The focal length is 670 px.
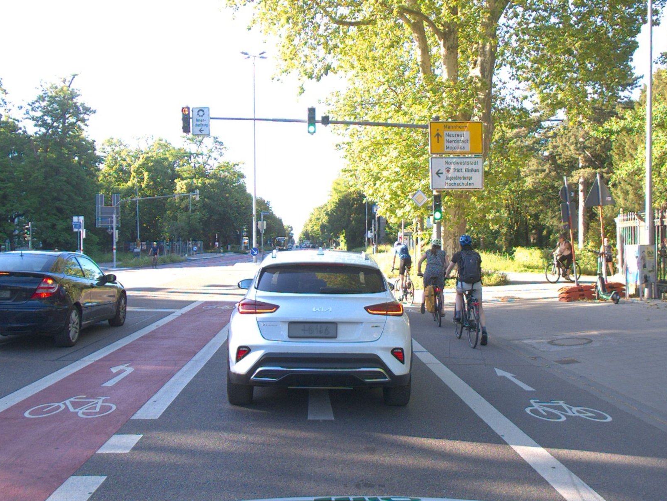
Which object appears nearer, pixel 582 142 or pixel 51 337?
pixel 51 337

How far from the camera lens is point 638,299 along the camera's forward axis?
618 inches

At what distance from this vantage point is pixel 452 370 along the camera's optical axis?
872 centimetres

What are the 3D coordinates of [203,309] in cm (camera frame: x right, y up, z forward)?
(-318, -137, 1640)

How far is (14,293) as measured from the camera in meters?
9.37

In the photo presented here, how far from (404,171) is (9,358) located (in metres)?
16.9

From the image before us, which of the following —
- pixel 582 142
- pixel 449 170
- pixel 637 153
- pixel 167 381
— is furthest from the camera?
pixel 582 142

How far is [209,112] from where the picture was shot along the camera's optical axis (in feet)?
73.9

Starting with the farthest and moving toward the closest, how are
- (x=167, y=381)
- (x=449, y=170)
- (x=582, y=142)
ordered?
(x=582, y=142) > (x=449, y=170) > (x=167, y=381)

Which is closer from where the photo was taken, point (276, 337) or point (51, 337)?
point (276, 337)

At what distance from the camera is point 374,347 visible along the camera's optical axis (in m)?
6.04

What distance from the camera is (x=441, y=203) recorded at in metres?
26.1

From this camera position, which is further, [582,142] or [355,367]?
[582,142]

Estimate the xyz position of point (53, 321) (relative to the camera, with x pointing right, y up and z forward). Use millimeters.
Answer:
(-4037, -977, 9700)

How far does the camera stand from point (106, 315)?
12.1m

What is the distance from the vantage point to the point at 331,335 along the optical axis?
19.7 feet

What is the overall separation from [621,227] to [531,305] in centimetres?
448

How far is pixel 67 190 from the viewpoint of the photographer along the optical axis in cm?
6401

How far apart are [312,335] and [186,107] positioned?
17659 millimetres

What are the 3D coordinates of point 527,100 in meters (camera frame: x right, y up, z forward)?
(7.29, 5.37, 25.27)

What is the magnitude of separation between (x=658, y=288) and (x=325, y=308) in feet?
42.5

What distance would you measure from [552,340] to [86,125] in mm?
64578

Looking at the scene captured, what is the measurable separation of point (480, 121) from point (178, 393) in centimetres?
1748
